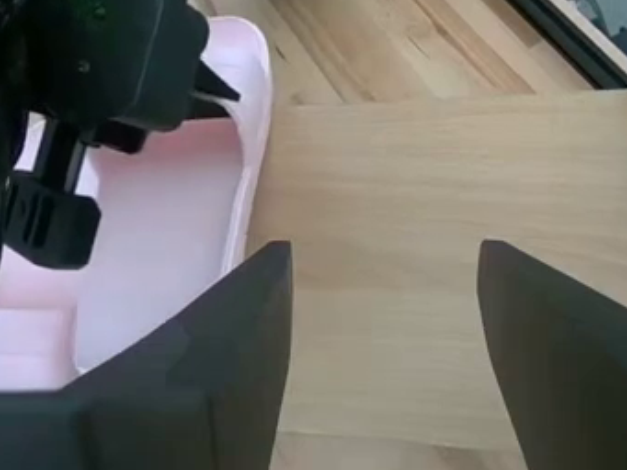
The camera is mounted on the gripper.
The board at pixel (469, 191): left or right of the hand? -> Looks like right.
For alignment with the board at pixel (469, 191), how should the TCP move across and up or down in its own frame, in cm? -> It's 6.6 centimetres right and 8.4 centimetres down.
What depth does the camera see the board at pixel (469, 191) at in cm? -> Close to 34.7 centimetres.
